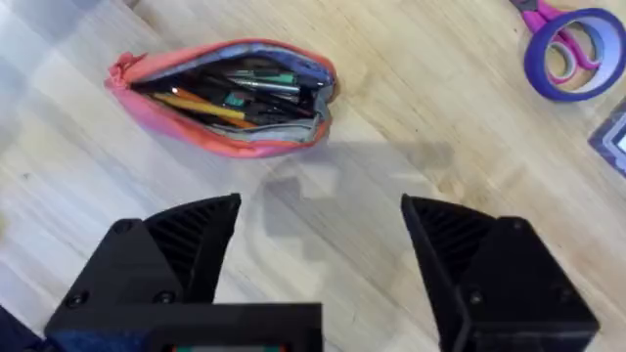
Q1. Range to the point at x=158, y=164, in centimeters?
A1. Roughly 41.3 cm

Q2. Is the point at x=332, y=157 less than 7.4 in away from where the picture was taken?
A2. No

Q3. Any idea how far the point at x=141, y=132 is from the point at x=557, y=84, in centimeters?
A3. Roughly 48.1 cm

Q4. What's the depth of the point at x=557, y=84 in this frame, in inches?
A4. Roughly 16.2 in

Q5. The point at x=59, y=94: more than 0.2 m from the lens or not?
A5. Yes

